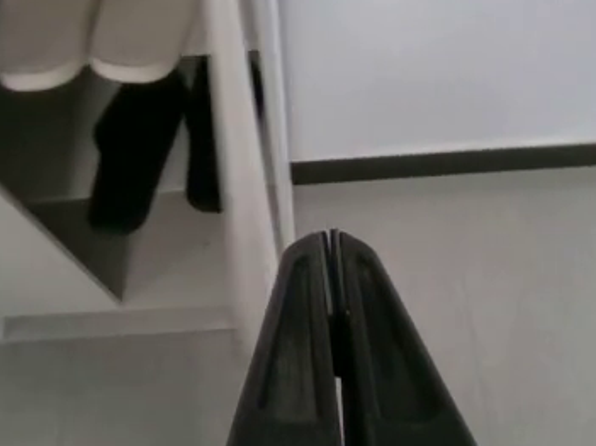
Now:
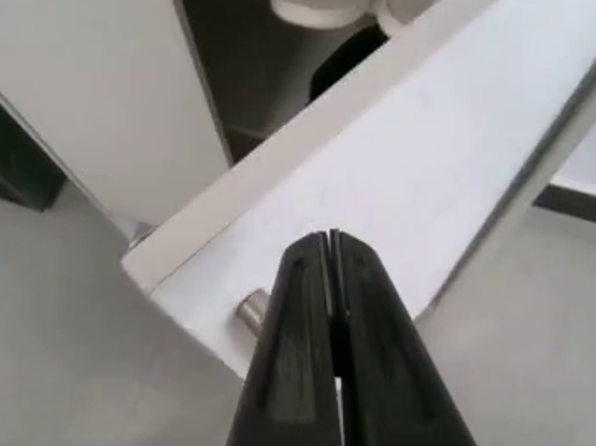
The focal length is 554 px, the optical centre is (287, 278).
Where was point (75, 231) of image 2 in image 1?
out of view
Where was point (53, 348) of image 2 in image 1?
out of view
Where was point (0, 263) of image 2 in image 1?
out of view
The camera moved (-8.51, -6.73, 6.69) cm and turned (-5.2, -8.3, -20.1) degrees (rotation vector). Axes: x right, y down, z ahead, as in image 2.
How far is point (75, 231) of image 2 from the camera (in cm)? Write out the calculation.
In image 1: out of view, so can't triangulate
Estimated depth ~ 101.8 cm
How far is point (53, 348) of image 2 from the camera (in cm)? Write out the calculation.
In image 1: out of view, so can't triangulate
Estimated depth ~ 97.3 cm
